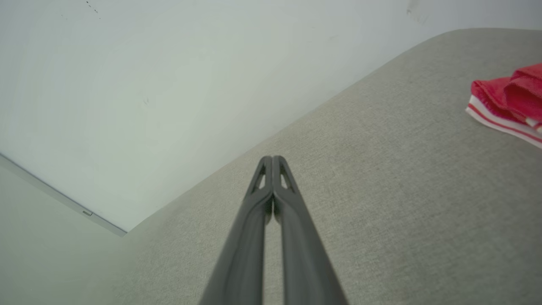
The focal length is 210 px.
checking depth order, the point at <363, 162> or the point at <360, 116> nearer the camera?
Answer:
point at <363, 162>
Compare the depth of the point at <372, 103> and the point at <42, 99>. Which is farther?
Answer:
point at <42, 99>
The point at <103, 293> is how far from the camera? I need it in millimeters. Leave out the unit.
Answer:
421
